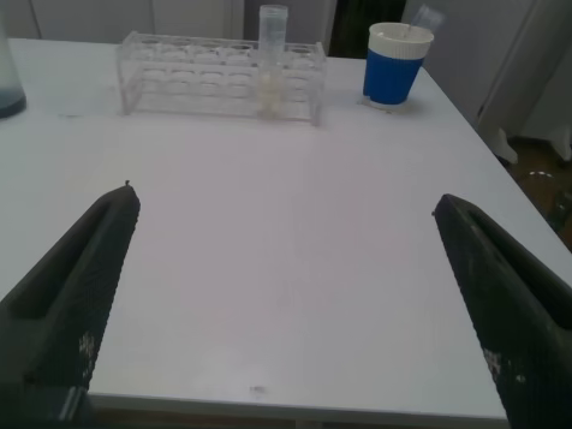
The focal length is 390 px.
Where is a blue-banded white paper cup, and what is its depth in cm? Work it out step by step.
Location: (399, 42)
Opposite edges: (394, 106), (402, 22)
Size in pixels = sqrt((402 - 394)**2 + (106 - 22)**2) = 84 px
Real size ~ 10.4 cm
Depth = focal length * real size / size in pixels = 390 * 10.4 / 84 = 48.3 cm
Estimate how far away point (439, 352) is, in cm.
25.0
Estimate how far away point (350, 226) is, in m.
0.338
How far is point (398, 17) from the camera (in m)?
1.434
